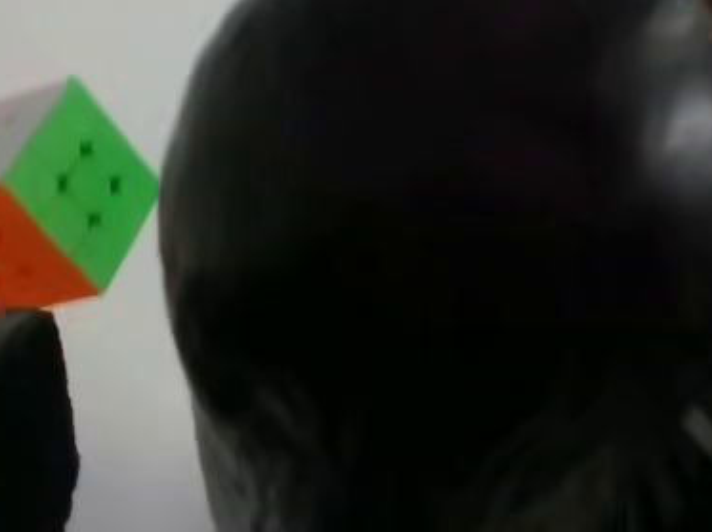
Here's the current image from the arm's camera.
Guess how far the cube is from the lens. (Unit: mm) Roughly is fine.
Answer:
362 millimetres
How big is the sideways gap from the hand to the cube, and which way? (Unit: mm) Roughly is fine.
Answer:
left 128 millimetres
